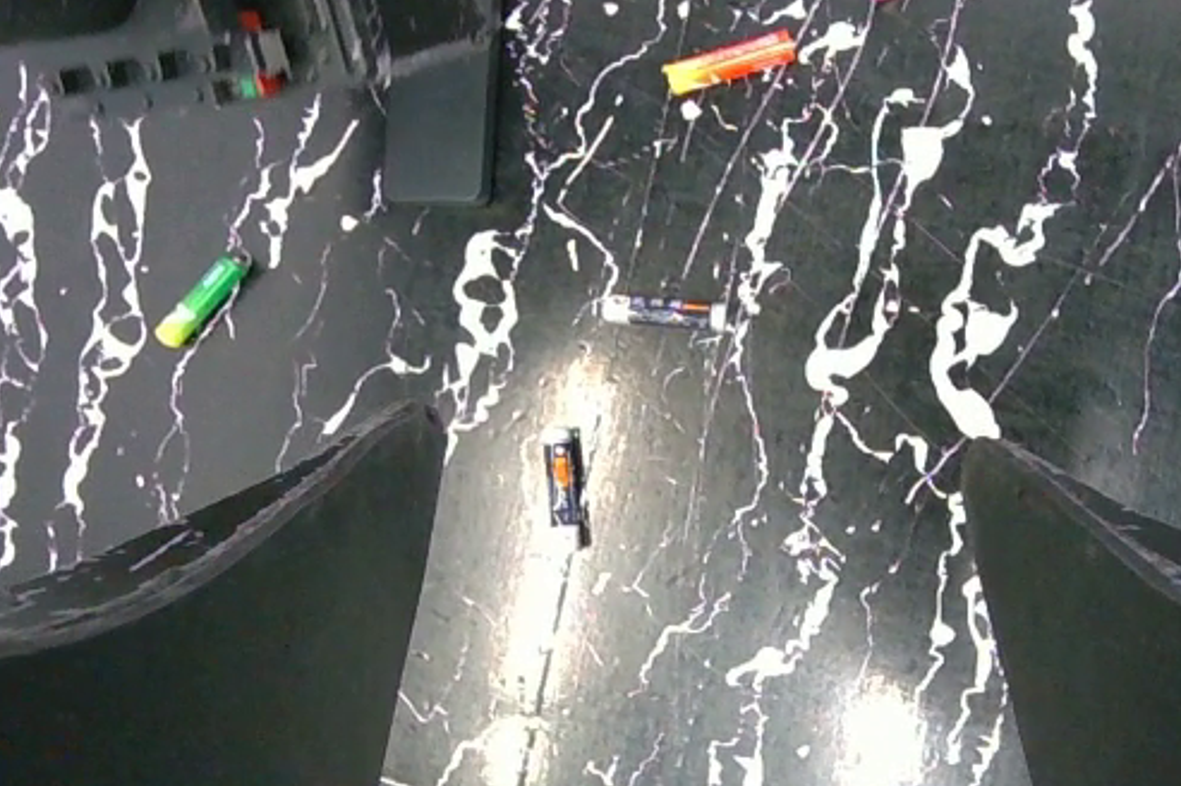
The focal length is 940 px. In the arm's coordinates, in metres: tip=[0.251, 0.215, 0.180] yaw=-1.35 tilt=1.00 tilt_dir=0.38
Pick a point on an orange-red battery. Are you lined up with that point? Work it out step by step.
Orange-red battery: at (727, 61)
Where the gripper would land if it went straight down: (826, 459)
Offset right in the picture: about -0.028 m
Offset up in the picture: about 0.132 m
Picture right, in the arm's axes = (cos(yaw), sin(yaw)) = (cos(-1.35), sin(-1.35)) = (0.219, -0.976)
Picture up, in the arm's axes = (-sin(yaw), cos(yaw)) = (0.976, 0.219)
Move = offset right * picture right + offset up * picture up = -0.028 * (0.219, -0.976) + 0.132 * (0.976, 0.219) = (0.123, 0.056) m
Target = tip + move = (0.251, 0.215) + (0.123, 0.056) = (0.374, 0.271) m
Distance to move = sqrt(0.123^2 + 0.056^2) = 0.135 m
Lined up (within 0.02 m)? 0.135 >= 0.02, so no
